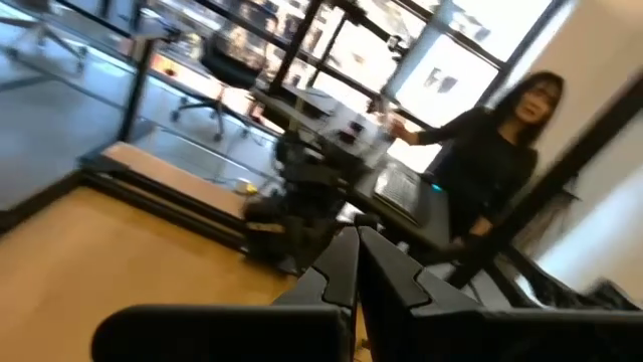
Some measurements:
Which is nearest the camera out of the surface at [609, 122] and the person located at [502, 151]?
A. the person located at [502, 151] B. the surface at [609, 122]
B
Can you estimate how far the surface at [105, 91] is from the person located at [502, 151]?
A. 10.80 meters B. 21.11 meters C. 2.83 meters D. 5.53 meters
C
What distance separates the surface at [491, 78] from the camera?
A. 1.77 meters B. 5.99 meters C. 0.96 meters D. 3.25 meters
D
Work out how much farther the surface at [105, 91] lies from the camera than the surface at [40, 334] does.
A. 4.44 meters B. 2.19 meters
B
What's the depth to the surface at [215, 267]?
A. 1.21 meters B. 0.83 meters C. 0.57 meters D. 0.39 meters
C
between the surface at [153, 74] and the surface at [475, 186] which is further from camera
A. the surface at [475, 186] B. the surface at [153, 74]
B
